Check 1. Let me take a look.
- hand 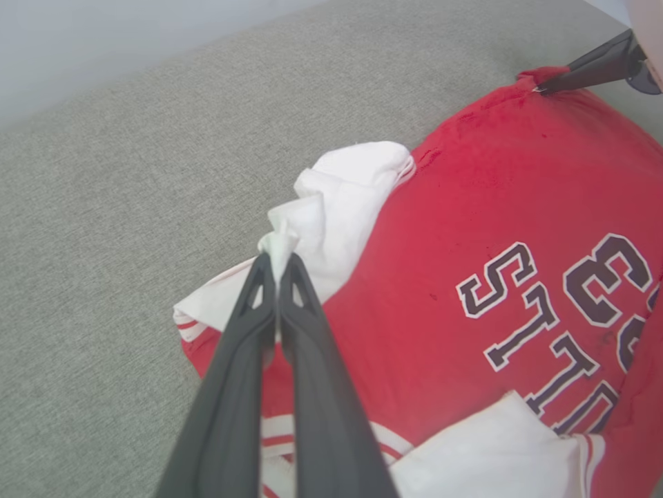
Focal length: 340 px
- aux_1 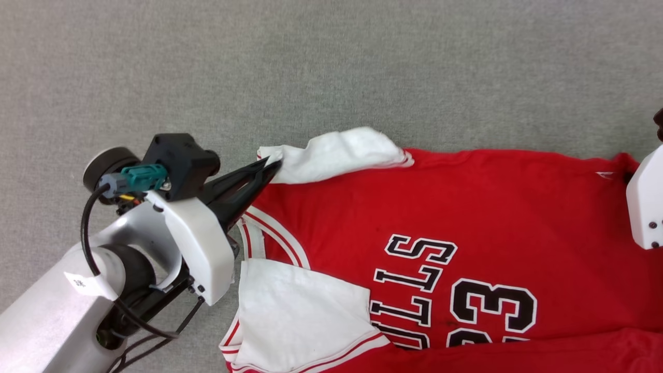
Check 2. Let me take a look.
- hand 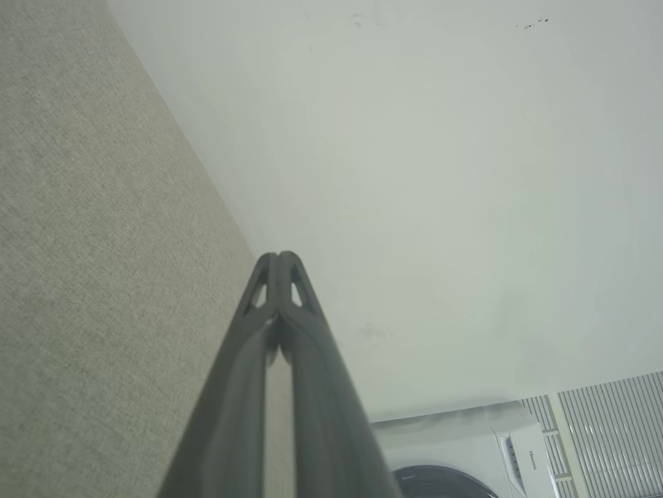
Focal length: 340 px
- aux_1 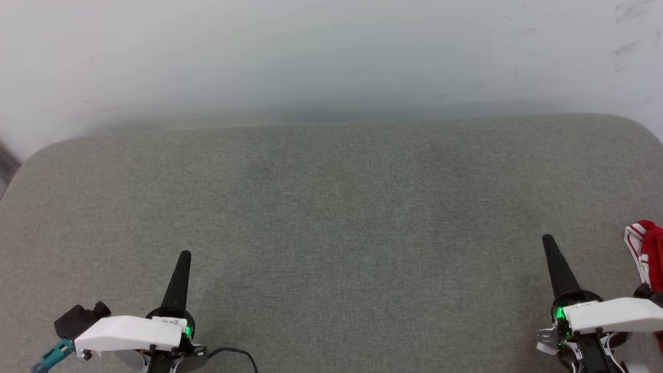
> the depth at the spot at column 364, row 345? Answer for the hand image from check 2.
38.2 inches
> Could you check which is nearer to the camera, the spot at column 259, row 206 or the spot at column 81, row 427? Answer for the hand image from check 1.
the spot at column 81, row 427
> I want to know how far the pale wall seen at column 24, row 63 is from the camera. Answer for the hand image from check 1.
13.6 inches
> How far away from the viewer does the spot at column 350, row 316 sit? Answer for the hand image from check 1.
8.0 inches
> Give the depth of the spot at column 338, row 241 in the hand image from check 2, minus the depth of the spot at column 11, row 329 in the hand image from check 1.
22.5 inches
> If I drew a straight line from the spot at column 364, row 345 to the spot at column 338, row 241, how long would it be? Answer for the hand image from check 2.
14.7 inches
